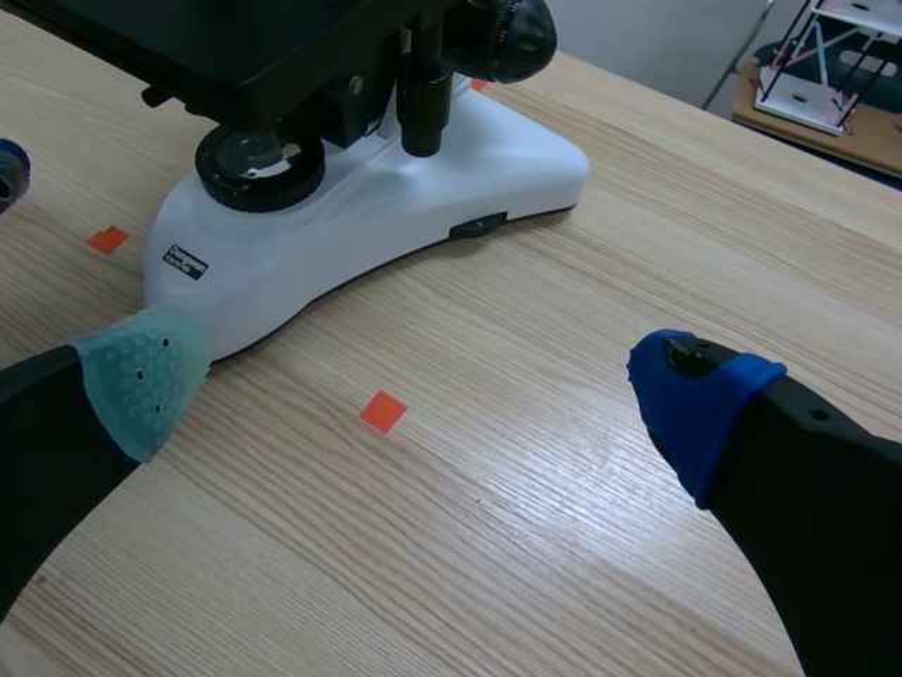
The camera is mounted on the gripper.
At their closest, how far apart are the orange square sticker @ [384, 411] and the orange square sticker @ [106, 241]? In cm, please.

19.7

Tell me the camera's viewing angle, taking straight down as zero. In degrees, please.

31

